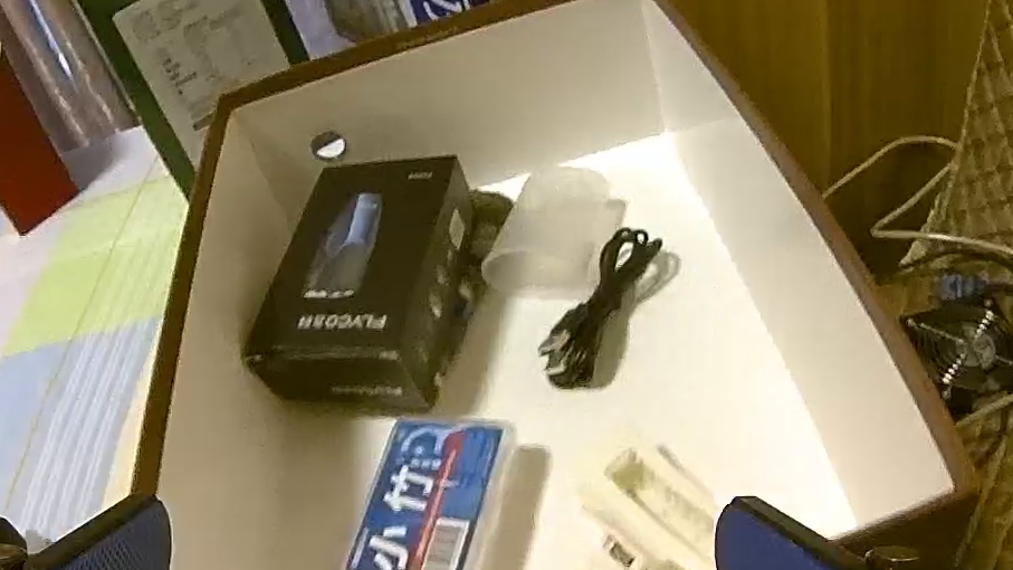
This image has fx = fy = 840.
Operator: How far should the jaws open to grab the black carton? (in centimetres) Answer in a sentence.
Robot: From the image, the width of the black carton is estimated at 8.9 cm.
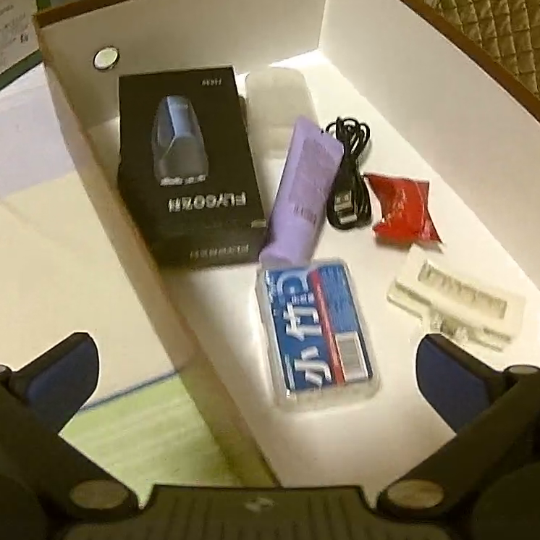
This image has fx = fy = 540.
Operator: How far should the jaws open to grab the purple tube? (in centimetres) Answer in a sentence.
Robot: From the image, the width of the purple tube is estimated at 3.4 cm.
